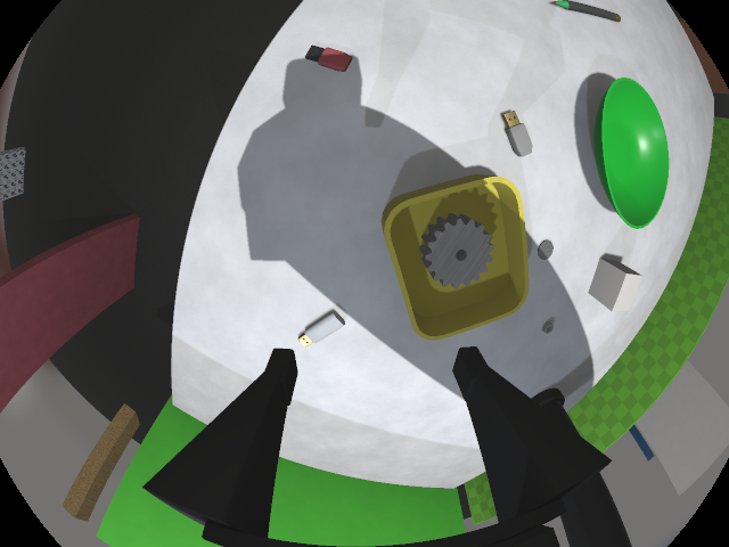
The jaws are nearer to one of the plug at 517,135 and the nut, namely the plug.
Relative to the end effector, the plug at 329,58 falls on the left.
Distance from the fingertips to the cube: 10.8 in.
